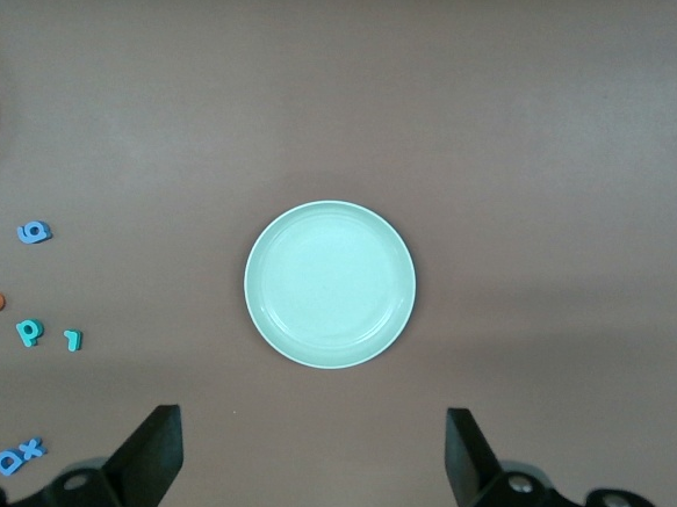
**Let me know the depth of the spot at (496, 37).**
0.508 meters

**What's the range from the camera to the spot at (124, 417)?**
0.575 meters

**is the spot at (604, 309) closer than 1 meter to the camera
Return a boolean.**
True

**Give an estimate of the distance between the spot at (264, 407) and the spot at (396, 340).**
0.188 meters

